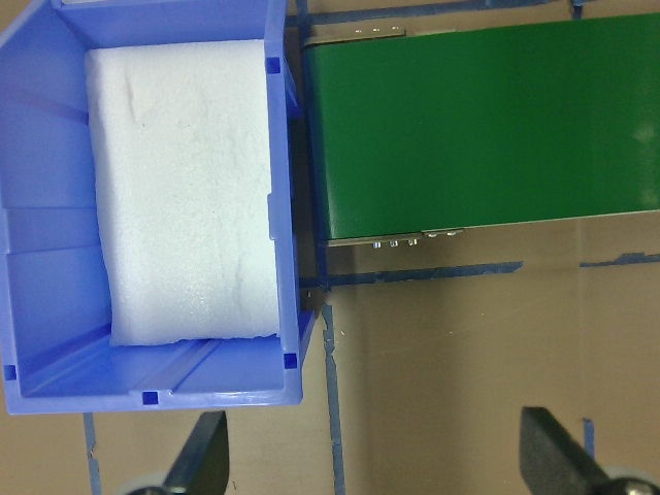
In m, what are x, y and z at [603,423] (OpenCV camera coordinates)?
(0.261, 0.173, 0.473)

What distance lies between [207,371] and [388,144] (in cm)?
22.9

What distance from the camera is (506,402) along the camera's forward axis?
1.546ft

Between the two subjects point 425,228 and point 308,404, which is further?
point 308,404

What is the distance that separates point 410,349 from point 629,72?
0.970 ft

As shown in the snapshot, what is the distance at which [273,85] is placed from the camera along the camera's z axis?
0.319 m

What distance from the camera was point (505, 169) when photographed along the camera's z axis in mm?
386

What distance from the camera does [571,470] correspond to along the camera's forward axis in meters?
0.114

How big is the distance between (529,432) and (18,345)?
347 millimetres

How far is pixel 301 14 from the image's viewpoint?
442 mm

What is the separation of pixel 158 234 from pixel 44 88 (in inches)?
5.73

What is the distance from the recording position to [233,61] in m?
0.419

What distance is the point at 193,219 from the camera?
434 millimetres

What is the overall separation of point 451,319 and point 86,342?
32.9cm

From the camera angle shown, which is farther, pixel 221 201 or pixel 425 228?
pixel 221 201

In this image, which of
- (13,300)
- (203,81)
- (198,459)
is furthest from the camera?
(203,81)

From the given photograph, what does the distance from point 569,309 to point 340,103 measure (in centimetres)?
28.6

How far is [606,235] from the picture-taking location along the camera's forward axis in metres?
0.442

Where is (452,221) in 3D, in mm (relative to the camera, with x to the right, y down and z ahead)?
(92, -22, 391)

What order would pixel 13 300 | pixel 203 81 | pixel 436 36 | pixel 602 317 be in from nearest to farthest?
pixel 13 300 → pixel 436 36 → pixel 203 81 → pixel 602 317

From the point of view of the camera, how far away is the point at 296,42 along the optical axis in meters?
0.446

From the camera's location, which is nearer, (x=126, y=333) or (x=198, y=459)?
(x=198, y=459)

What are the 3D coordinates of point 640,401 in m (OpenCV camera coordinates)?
(0.295, 0.150, 0.469)
